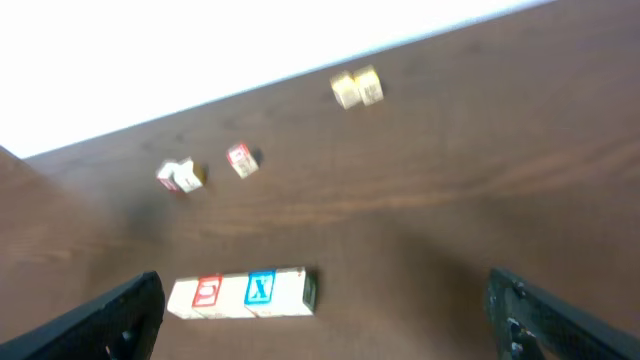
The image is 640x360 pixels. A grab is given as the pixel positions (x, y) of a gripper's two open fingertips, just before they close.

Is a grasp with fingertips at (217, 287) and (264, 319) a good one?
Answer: No

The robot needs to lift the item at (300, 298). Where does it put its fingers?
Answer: [[245, 270], [247, 337]]

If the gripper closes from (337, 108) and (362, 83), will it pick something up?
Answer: Yes

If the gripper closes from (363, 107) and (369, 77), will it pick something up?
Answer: Yes

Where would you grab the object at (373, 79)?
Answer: [[333, 100], [388, 89]]

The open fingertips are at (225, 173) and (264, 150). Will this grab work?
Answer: Yes

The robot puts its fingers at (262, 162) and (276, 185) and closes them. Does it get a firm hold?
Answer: No

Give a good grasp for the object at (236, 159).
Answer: [[233, 181], [264, 154]]

